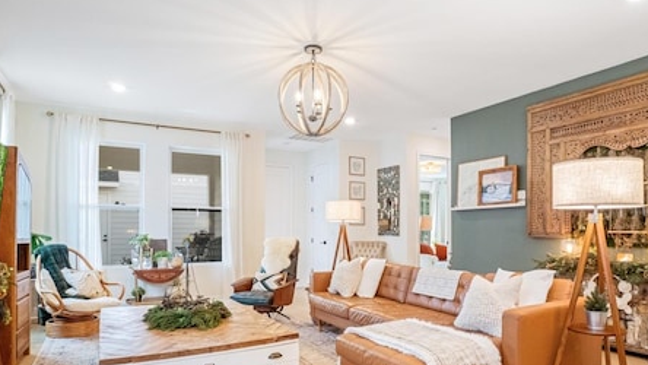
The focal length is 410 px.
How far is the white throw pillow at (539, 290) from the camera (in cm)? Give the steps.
Edge pixels: (518, 305), (554, 270)
Actual size ≈ 36.1 cm
Size in the image = sqrt((554 - 518)^2 + (305 - 270)^2) = 50 px
Depth = focal length * actual size / size in the image = 410 * 36.1 / 50 = 296.0 cm
